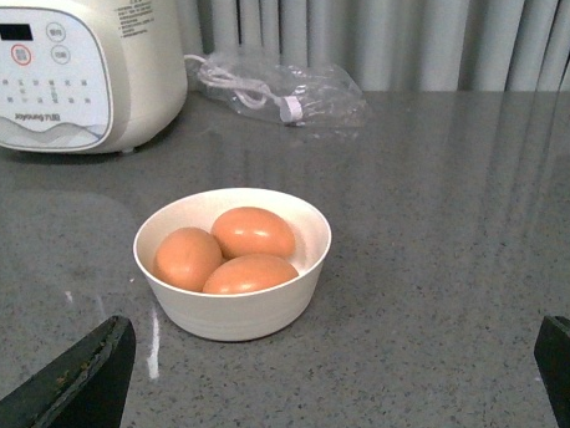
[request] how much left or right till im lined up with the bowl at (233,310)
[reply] 1.4 inches to the left
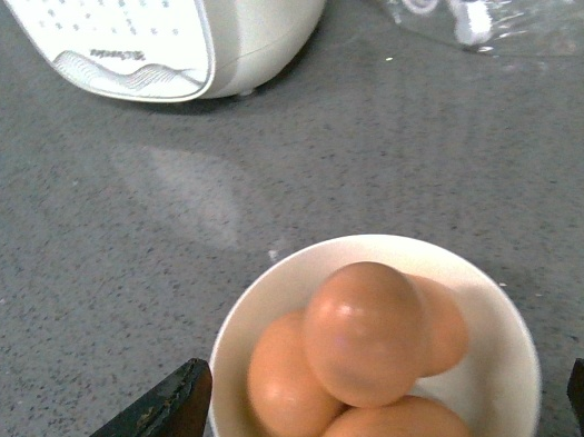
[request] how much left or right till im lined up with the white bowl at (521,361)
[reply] 2.1 inches to the right
